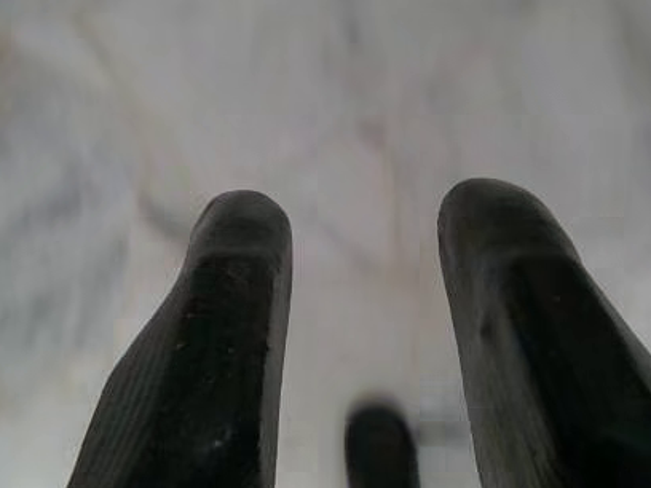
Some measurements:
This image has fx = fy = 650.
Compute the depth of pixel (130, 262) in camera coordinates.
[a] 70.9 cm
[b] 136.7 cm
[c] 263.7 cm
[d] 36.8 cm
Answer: a
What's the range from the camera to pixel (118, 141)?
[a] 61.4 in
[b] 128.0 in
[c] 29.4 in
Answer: c
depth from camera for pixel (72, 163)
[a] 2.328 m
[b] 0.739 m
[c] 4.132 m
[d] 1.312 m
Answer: b
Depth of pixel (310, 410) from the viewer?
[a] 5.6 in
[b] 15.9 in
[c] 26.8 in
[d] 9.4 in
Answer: c
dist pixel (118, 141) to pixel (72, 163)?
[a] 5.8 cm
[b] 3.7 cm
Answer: a
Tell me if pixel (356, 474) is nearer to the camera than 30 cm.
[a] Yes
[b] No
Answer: b
